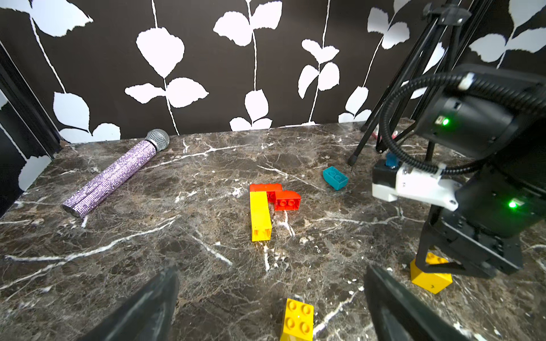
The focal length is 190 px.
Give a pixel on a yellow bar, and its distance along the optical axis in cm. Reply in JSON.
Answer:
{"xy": [259, 216], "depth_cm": 31.8}

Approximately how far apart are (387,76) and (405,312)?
2.495ft

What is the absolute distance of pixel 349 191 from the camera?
0.43 m

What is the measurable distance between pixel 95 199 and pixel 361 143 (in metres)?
0.56

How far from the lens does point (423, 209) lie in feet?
1.32

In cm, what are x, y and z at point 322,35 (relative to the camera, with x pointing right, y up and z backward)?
(15.2, 33.7, -52.9)

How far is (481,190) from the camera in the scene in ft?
0.61

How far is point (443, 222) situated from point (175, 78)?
0.58 metres

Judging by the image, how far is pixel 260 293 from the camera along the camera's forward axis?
0.26 meters

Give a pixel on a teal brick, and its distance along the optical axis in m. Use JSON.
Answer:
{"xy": [334, 178], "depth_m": 0.428}

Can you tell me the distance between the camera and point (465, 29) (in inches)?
24.07

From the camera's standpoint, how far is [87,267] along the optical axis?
10.67 inches

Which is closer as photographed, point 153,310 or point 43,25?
point 153,310

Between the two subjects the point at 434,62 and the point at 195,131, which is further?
the point at 434,62

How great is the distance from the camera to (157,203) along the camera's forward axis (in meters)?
0.36

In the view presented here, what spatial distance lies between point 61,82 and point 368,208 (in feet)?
2.39

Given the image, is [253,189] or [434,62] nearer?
[253,189]

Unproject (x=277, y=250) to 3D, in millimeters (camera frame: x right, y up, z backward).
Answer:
(15, -129, -311)

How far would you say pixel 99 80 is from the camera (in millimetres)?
453
